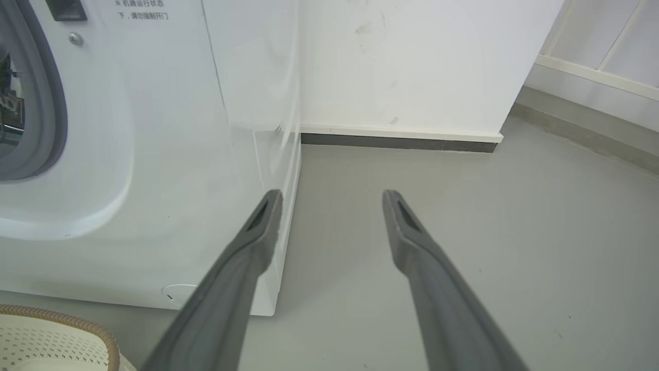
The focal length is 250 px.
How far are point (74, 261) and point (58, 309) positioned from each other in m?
0.221

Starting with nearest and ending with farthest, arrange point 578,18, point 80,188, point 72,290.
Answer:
1. point 80,188
2. point 72,290
3. point 578,18

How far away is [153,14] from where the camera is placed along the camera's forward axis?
0.141 m

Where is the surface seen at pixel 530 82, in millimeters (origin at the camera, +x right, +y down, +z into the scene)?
(980, -492, 1188)

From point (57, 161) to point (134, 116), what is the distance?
14.2cm

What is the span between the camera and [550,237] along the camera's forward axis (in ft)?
2.063

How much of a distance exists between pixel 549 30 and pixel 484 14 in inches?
7.43

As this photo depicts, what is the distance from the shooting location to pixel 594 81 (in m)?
1.032

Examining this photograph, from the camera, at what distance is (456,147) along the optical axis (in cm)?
88.1

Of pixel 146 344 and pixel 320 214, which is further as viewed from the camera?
pixel 320 214

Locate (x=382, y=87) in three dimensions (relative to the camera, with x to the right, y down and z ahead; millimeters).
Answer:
(168, -295, 771)

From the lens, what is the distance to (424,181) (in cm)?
77.4

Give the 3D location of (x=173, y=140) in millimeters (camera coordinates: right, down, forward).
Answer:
(-122, -34, 198)

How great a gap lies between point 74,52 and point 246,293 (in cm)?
22.8

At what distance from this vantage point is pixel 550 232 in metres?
0.639

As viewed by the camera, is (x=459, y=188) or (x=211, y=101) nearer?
(x=211, y=101)

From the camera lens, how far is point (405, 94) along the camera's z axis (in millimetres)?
778

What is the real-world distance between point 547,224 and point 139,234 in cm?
88.9

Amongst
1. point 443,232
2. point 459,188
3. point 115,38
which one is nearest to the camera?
point 115,38

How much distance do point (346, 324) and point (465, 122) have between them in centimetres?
72.1

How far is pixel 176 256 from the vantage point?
314mm

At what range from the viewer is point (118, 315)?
44.3 cm

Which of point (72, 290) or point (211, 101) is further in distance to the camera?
point (72, 290)
